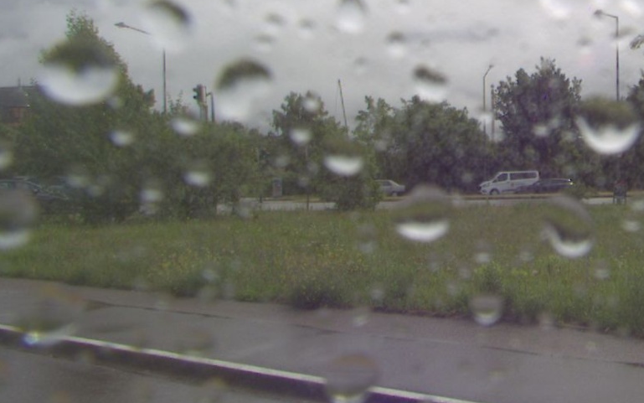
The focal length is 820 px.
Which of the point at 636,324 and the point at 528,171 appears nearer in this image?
the point at 636,324

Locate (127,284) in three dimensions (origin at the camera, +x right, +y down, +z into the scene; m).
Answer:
(-2.52, 1.06, 11.77)

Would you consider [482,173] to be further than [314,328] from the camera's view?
Yes

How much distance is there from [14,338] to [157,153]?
54.7ft

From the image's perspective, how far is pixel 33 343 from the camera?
348 inches

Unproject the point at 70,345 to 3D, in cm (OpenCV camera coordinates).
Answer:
(-230, 130, 843)

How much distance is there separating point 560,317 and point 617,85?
1414 inches

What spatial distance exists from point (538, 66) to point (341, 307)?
60.1 metres

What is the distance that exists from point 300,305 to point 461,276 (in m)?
2.20

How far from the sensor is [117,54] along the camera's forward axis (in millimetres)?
26914

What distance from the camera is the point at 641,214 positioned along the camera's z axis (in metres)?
27.4

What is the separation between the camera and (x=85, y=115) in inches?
1007

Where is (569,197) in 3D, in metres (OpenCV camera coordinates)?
(10.24, -0.15, 32.94)

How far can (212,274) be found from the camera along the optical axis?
1091 centimetres

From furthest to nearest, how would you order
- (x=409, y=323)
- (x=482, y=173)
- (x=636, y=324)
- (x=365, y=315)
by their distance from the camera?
1. (x=482, y=173)
2. (x=365, y=315)
3. (x=409, y=323)
4. (x=636, y=324)

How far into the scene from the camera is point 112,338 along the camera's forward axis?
27.2 feet

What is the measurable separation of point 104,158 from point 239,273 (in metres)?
14.9

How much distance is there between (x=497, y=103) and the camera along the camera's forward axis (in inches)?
2654

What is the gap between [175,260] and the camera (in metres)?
12.1

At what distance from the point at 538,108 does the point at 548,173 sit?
908 centimetres

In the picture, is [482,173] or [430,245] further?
[482,173]

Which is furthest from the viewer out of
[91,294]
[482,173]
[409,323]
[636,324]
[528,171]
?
[482,173]

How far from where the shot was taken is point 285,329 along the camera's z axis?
834 cm
